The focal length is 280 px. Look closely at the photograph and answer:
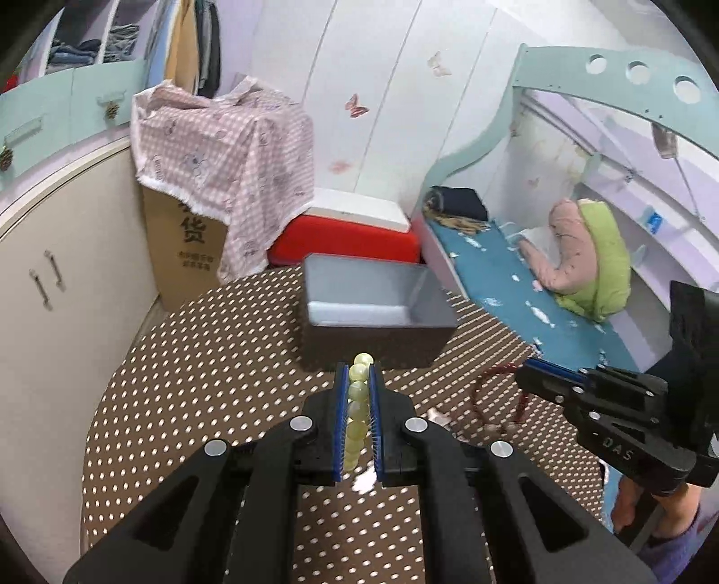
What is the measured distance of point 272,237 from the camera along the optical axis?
1.010m

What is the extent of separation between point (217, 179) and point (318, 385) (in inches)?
27.40

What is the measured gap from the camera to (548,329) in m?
0.969

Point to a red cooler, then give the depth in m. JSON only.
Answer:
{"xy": [351, 233], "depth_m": 1.325}

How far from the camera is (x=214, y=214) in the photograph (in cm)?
70.3

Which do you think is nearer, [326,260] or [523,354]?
[326,260]

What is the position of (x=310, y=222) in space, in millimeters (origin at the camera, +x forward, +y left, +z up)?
(1262, 236, 375)

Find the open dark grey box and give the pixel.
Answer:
[373, 309]

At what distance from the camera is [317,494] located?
0.172m

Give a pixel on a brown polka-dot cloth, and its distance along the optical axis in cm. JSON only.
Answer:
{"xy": [201, 359], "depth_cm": 22.9}

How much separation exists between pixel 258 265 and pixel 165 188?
16.29 inches

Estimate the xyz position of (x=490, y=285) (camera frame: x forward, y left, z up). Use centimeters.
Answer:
(107.4, -54.4, 6.7)

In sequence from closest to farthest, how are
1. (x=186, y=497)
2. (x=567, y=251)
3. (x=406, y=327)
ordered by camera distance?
(x=186, y=497) < (x=406, y=327) < (x=567, y=251)

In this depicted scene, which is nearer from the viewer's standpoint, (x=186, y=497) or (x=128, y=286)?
(x=186, y=497)

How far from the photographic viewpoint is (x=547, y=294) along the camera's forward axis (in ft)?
3.910

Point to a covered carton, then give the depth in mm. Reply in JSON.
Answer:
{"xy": [216, 179], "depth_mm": 658}

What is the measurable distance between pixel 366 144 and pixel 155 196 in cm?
109.2

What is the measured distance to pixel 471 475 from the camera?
0.210 feet

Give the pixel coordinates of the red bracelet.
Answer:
(494,387)

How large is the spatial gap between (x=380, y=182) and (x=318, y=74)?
73.1 cm

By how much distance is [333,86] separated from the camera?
1.110 meters

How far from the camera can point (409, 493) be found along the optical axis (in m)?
0.188

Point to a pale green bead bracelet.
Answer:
(357,406)
